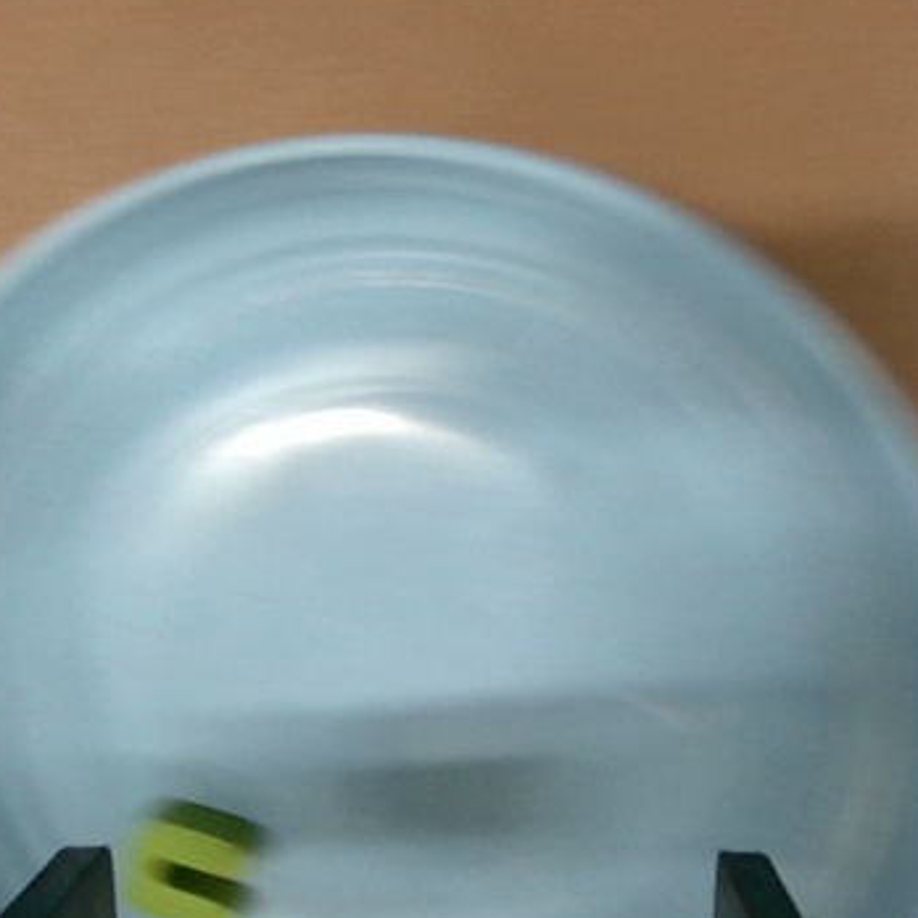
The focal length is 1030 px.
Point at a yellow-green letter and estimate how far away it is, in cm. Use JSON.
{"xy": [199, 863], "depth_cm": 19.6}
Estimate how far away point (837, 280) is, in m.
0.174
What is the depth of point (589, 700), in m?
0.190
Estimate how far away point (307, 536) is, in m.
0.187
